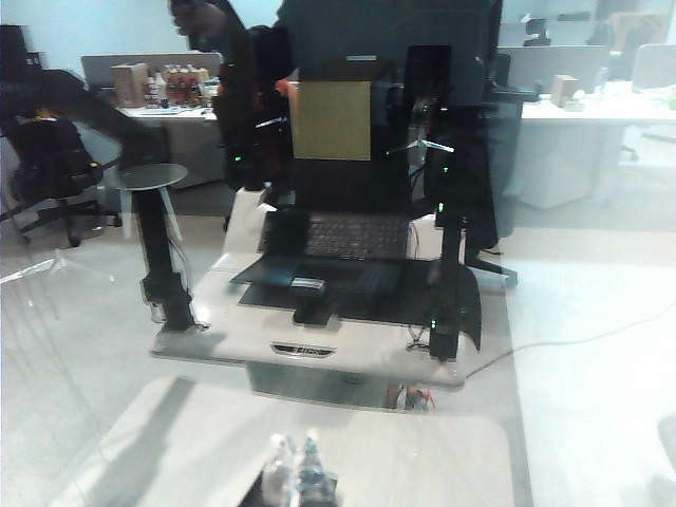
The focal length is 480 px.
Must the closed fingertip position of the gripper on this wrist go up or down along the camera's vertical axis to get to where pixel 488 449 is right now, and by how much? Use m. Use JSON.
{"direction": "down", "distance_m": 0.312}

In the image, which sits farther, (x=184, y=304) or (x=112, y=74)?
(x=112, y=74)

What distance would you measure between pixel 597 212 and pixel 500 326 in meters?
1.69

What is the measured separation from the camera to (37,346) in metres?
2.28

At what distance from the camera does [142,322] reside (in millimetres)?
2437

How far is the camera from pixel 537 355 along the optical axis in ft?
6.74

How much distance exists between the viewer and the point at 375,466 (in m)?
0.82

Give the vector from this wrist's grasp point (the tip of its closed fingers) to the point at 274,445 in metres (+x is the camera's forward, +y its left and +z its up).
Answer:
(0.767, 0.116, -0.309)

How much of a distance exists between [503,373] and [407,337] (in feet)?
3.49

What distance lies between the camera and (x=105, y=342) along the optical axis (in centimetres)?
229.8

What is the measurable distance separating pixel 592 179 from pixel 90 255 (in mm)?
3419

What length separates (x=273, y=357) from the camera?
40.82 inches

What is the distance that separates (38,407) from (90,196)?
2072 mm

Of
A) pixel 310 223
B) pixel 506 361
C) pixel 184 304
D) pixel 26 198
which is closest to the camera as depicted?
pixel 184 304

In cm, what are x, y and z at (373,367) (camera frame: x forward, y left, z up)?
(99.9, -6.1, -24.0)

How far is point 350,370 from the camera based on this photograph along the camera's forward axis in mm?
999

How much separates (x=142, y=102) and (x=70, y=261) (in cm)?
139.6

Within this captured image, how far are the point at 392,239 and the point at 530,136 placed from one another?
2281mm

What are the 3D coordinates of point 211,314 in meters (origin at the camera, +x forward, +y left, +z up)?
(1.190, 0.327, -0.154)

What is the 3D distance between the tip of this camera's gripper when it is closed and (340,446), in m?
0.83

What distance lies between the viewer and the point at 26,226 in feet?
11.51

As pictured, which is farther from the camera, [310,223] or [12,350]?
[12,350]

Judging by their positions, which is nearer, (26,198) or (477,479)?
(477,479)

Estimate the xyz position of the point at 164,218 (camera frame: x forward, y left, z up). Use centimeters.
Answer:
(100.4, 37.4, 7.0)

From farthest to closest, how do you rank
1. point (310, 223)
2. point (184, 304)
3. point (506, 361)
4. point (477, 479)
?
point (506, 361)
point (310, 223)
point (184, 304)
point (477, 479)

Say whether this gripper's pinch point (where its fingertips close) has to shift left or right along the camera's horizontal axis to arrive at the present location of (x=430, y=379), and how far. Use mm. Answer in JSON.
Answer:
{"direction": "right", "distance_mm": 183}

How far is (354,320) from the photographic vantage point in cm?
114.3
